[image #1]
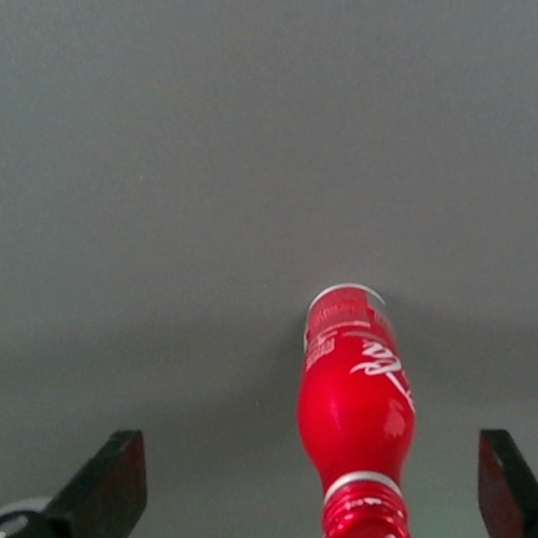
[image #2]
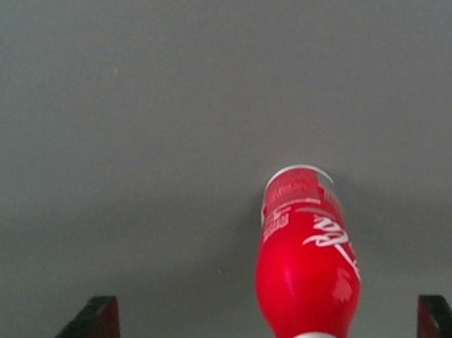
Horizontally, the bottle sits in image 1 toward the right.
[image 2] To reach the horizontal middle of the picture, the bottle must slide left.
